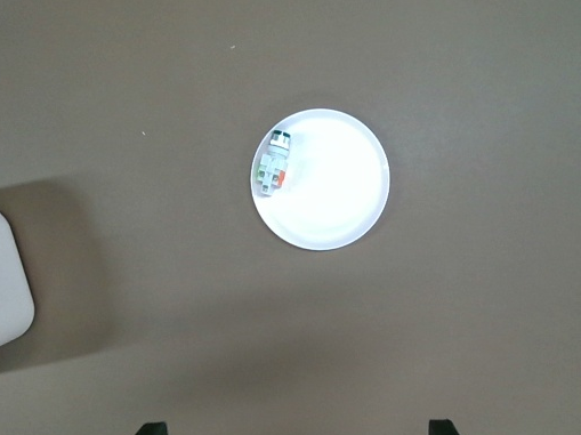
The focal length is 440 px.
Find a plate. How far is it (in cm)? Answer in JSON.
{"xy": [329, 201], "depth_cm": 60.5}
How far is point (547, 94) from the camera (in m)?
0.580
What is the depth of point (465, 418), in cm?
64.3
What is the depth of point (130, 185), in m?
0.613
